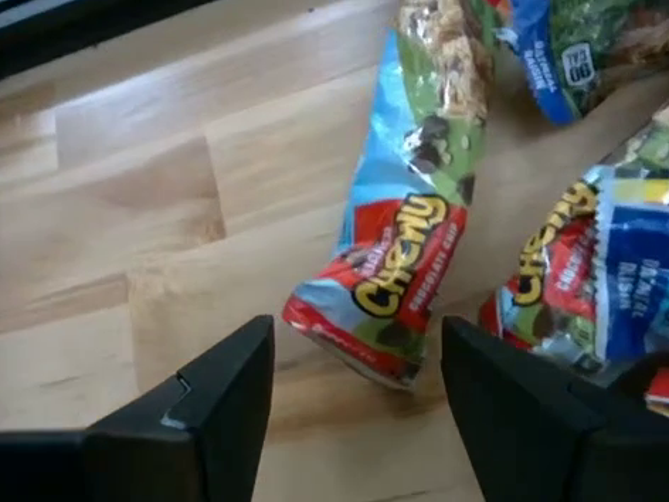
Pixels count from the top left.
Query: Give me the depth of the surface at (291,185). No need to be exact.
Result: 0.14 m, roughly.
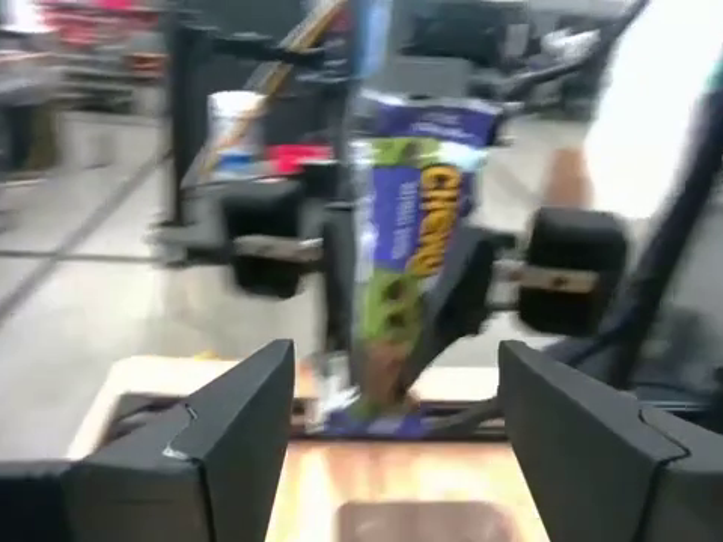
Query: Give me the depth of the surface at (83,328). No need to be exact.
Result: 2.21 m, roughly.
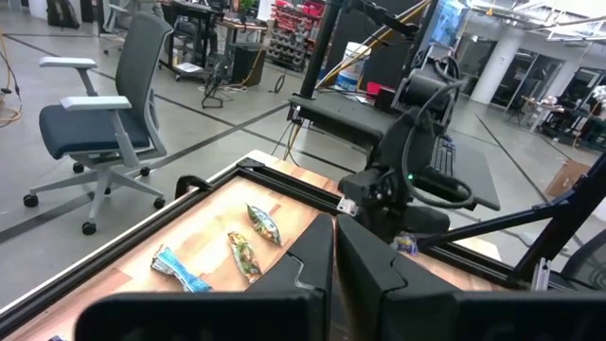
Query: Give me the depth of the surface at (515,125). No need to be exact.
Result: 5.71 m, roughly.
